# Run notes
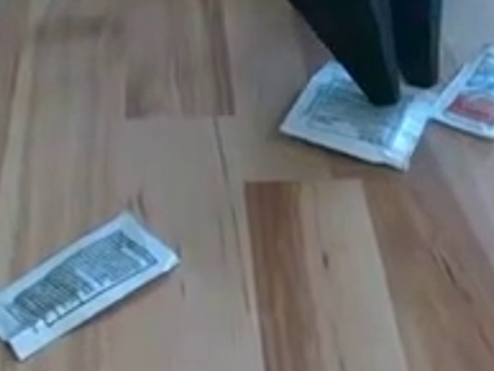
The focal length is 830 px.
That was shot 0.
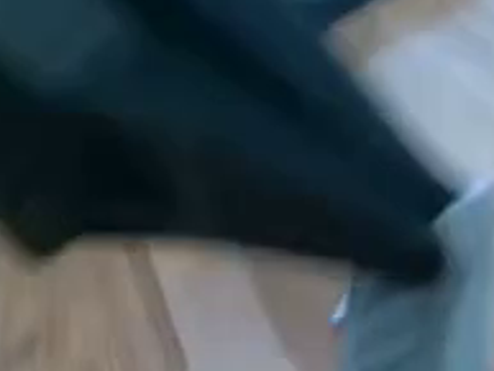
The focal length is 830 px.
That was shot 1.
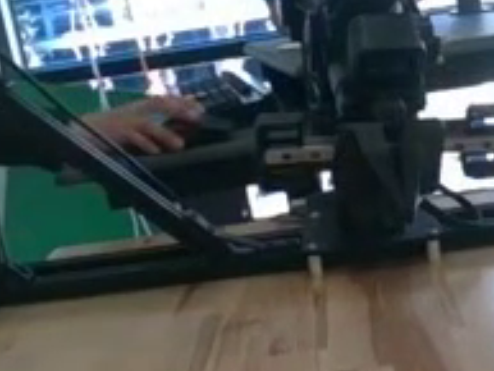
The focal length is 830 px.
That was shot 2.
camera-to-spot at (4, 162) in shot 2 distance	807 millimeters
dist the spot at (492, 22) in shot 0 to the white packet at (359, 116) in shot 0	105 millimeters
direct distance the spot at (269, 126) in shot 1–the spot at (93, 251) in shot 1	253 millimeters
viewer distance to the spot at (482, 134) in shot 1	299 millimeters
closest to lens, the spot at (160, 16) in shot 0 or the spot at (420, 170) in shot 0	The spot at (420, 170) in shot 0
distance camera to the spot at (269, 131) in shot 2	582 millimeters
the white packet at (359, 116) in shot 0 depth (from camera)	340 millimeters
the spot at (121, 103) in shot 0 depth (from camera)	344 millimeters
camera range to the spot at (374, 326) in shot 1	118 millimeters
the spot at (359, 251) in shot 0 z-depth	287 millimeters
